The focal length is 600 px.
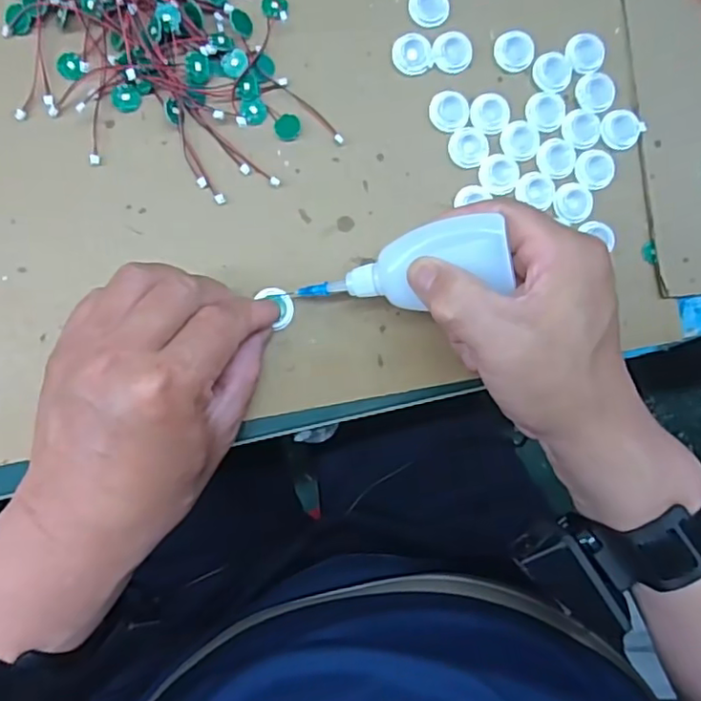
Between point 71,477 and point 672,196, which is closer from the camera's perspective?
point 71,477

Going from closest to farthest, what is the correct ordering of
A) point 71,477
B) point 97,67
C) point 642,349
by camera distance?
1. point 71,477
2. point 97,67
3. point 642,349

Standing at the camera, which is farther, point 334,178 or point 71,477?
point 334,178

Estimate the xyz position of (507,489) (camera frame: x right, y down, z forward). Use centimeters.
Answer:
(11.4, 10.1, 43.5)

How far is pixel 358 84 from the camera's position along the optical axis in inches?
13.52

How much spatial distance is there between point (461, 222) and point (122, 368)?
16.5cm

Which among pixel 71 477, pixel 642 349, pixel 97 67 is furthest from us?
pixel 642 349

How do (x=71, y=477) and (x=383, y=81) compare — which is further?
(x=383, y=81)

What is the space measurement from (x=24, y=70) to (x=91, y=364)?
18.0cm

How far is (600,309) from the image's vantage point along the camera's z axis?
0.881ft

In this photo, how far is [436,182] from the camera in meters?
0.346

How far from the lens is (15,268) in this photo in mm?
320

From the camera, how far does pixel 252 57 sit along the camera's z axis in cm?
33.3

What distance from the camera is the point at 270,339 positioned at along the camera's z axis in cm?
33.2

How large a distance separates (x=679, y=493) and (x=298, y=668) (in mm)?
204

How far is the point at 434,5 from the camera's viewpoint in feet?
1.128

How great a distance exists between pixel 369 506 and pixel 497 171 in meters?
0.269

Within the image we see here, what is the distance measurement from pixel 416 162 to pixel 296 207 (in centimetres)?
7.4

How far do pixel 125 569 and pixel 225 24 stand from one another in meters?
0.287

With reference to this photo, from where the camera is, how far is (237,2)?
1.100ft

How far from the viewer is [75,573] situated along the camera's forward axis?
0.869 ft

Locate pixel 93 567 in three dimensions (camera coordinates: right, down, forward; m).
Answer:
(-0.115, 0.097, 0.268)

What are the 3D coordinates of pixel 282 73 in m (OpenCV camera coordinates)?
(-0.038, -0.156, 0.337)
